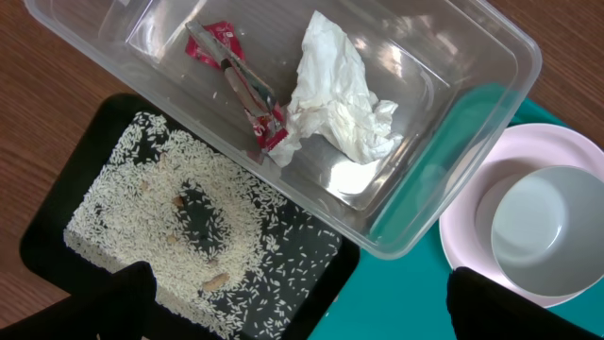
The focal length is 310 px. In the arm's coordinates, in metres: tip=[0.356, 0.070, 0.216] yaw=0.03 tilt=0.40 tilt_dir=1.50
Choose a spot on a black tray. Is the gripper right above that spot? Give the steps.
Black tray: at (51, 260)
Spot straight below the gripper: (293, 192)
Gap right in the image ≈ -0.236 m
Gap up in the image ≈ -0.066 m
Image right, in the arm's axes = (cos(yaw), sin(yaw)) = (cos(0.03), sin(0.03)) = (1.000, 0.030)
Image up, in the arm's axes = (-sin(yaw), cos(yaw)) = (-0.030, 1.000)
Move = gap right × image right + gap up × image up = -0.236 × (1.000, 0.030) + (-0.066) × (-0.030, 1.000) = (-0.234, -0.073) m
Goal = tip + move = (0.356, 0.070) + (-0.234, -0.073) = (0.122, -0.003) m
Distance to move = √((-0.234)² + (-0.073)²) = 0.245 m
Lined up (within 0.02 m)? 0.245 ≥ 0.02, so no
